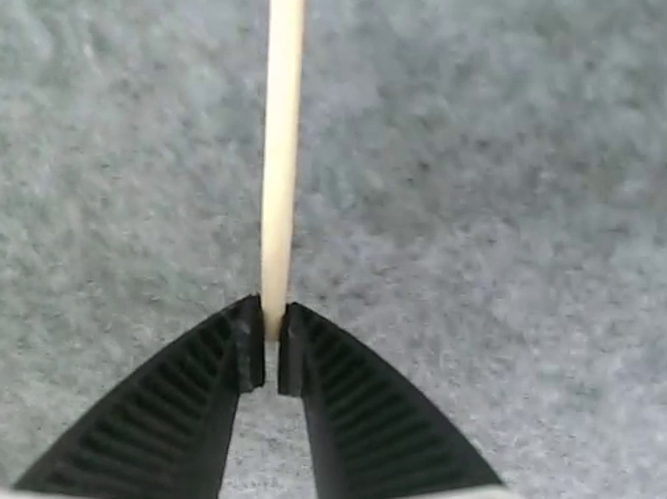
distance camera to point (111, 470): 0.082 meters
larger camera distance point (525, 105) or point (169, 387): point (525, 105)
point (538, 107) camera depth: 0.133 meters
